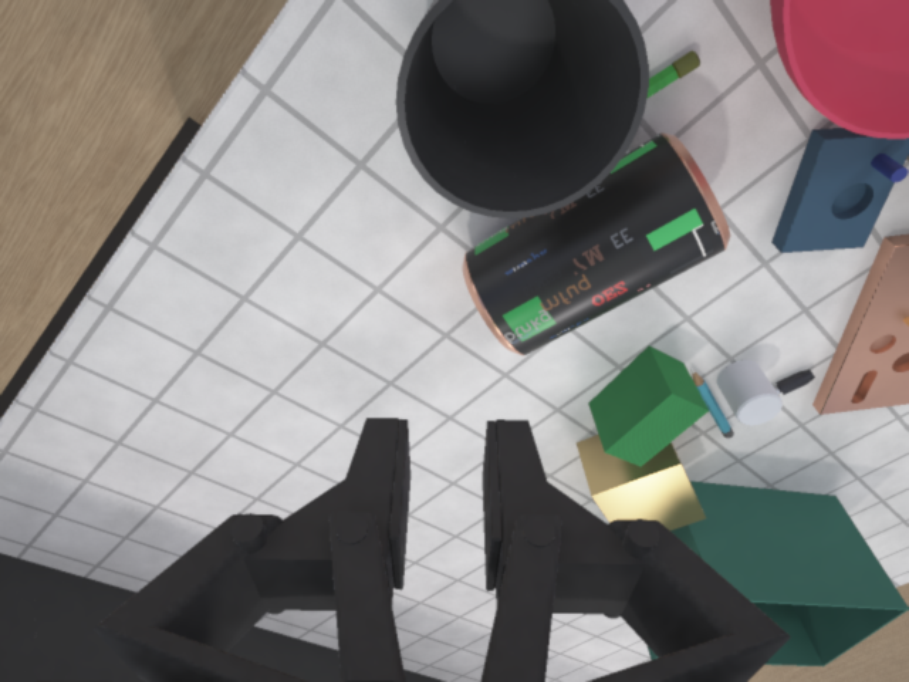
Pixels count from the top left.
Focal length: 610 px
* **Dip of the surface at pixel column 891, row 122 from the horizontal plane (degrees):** 80
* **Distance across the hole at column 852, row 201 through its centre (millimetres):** 22
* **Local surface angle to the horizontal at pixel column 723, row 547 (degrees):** 90
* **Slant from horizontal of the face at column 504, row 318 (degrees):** 20
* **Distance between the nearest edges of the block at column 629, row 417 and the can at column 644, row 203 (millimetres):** 85
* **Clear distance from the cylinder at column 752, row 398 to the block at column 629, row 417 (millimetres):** 30
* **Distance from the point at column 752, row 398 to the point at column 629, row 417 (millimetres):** 82
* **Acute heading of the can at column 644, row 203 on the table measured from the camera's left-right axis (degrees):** 34
